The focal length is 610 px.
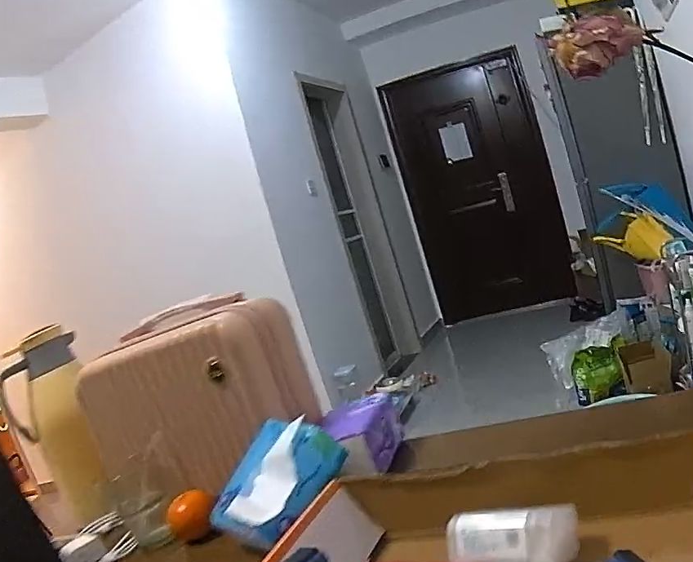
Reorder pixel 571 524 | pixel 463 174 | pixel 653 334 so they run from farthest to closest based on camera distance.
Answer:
1. pixel 463 174
2. pixel 653 334
3. pixel 571 524

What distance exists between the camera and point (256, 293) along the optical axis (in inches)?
121.23

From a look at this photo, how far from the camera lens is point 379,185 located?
15.094ft

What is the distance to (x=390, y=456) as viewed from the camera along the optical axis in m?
0.701

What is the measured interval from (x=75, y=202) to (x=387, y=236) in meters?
2.184

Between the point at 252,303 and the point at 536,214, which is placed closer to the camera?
the point at 252,303

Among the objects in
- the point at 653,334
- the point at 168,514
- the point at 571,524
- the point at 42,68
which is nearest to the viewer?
the point at 571,524

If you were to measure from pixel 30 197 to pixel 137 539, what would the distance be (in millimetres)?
3561

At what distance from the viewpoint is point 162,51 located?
3078 millimetres

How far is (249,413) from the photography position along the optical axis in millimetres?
688

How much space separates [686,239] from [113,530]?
2184 millimetres

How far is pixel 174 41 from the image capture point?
304.4cm

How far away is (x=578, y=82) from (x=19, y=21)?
9.525 ft

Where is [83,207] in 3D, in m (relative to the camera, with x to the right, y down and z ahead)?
(-1.594, -0.507, 3.439)

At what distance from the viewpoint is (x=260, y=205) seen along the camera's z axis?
2996 millimetres

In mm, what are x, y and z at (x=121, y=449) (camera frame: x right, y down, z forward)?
(-311, 208, 761)

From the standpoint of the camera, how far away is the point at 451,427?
285.2 centimetres

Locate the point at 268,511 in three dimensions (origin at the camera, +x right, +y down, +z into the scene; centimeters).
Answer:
(-7.7, 20.9, 53.5)

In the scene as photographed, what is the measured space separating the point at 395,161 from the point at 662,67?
270.8cm

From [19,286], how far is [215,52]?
2.092m

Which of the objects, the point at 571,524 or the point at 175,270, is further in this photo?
the point at 175,270

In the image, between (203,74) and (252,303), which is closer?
(252,303)

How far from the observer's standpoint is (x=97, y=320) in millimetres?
3535
